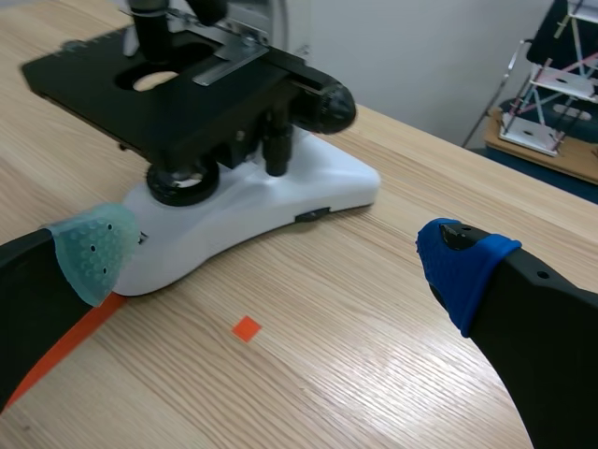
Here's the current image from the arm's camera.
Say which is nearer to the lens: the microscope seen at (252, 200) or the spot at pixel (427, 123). The microscope seen at (252, 200)
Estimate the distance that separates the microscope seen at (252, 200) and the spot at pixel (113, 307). 0.159 metres
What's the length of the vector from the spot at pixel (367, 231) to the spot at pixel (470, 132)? 1.218 metres
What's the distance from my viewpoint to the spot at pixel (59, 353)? 0.300 metres
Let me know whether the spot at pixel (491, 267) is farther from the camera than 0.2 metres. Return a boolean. False
